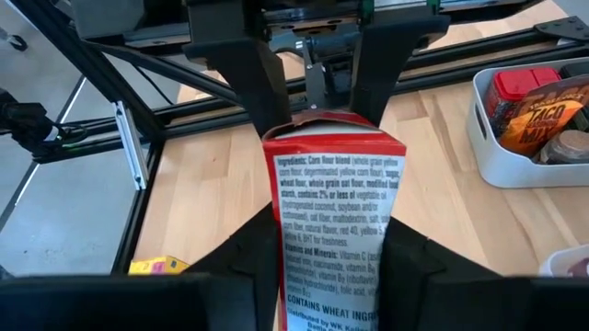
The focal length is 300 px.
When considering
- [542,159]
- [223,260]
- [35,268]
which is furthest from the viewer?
[35,268]

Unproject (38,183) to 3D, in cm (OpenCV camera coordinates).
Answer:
(-165.6, 12.8, 192.6)

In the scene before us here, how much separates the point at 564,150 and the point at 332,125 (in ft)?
1.22

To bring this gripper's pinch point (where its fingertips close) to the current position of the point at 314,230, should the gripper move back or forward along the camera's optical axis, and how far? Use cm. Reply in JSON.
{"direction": "back", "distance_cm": 2.8}

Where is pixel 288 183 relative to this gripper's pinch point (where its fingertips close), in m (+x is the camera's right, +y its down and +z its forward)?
(-0.012, -0.013, -0.027)

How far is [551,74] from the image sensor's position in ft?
1.15

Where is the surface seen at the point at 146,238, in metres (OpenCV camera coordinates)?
(-0.227, 0.116, 0.462)

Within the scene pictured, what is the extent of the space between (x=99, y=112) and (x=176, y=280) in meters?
2.65

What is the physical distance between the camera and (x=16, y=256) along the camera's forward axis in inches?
63.53

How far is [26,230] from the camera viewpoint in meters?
1.71

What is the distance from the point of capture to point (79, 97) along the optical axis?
2.43 meters

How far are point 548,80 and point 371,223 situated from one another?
1.317 ft

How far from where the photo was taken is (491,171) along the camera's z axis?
1.181 feet

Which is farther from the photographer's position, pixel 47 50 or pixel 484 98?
pixel 47 50

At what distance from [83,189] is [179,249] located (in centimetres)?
174.8

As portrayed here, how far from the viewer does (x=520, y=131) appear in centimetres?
34.6

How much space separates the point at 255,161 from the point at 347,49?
22.3cm

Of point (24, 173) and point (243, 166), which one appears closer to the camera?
point (243, 166)

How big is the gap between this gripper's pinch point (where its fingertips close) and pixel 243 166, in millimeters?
397

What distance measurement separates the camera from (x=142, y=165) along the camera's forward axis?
20.45 inches

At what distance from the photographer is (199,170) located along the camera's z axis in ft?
1.69

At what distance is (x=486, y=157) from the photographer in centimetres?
36.2

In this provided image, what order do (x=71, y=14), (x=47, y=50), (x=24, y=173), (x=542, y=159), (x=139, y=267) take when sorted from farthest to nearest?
1. (x=47, y=50)
2. (x=24, y=173)
3. (x=71, y=14)
4. (x=542, y=159)
5. (x=139, y=267)

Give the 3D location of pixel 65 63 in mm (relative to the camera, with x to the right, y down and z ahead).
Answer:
(-2159, -949, 2816)

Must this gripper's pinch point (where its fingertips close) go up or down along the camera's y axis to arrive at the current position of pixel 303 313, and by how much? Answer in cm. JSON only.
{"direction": "down", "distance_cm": 2.4}

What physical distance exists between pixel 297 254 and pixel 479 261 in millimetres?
337

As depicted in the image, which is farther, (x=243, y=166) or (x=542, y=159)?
(x=243, y=166)
